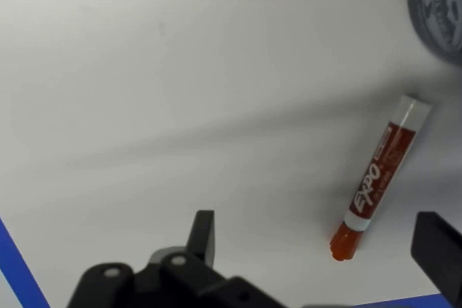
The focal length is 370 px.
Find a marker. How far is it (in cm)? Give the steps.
Pixel: (398, 137)
Edges: (335, 258), (418, 100)
Span in pixels = sqrt((418 - 335)^2 + (258 - 100)^2) = 178 px
Physical span ≈ 12.0 cm
Depth = focal length * physical span / span in pixels = 370 * 12.0 / 178 = 24.9 cm
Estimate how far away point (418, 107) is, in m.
0.229
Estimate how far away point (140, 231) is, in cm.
28.0
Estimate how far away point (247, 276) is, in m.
0.291
